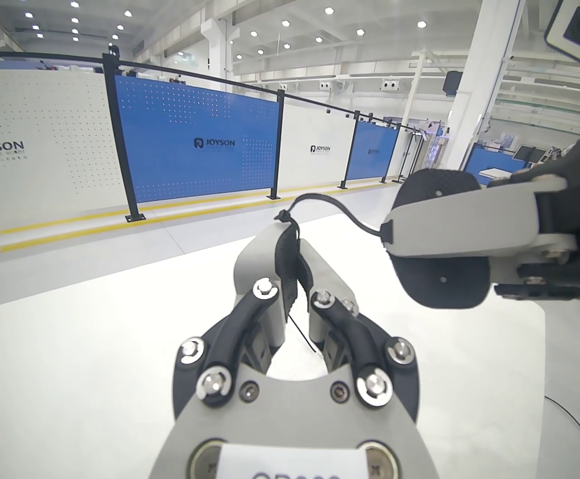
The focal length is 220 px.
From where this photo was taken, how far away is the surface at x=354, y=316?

about 0.081 meters

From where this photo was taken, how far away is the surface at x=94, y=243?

about 1.556 meters

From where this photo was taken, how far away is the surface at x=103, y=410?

about 0.207 meters

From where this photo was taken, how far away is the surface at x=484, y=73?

about 3.445 meters

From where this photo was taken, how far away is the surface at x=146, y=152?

about 1.689 meters

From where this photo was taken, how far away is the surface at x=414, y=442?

about 0.049 meters

